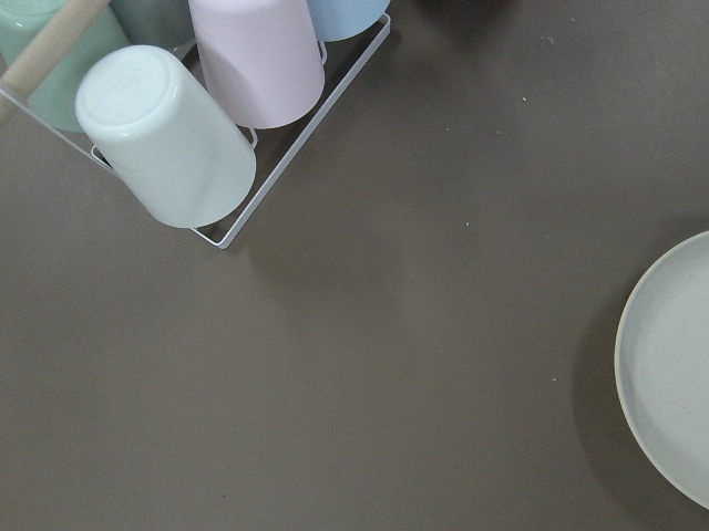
Query: What depth would a depth sensor at the camera report for the point at (670,188)?
Result: 38.7 centimetres
Query: From this vantage point, how far off is the point at (674,226)?
Result: 38.2 centimetres
Query: Along the viewing direction, how far away is the point at (656,77)?
Result: 40.1 centimetres
Query: Determine whether the point at (207,48) is positioned farther from the camera than the point at (452,47). True or false?
Result: false
Query: Quick one: depth of the point at (411,507)?
Result: 36.0 centimetres
Query: What depth would a depth sensor at the camera report for the point at (20,290)?
Result: 40.1 centimetres
Query: Distance between the point at (411,507) and the point at (670,188) please
Result: 30.3 centimetres
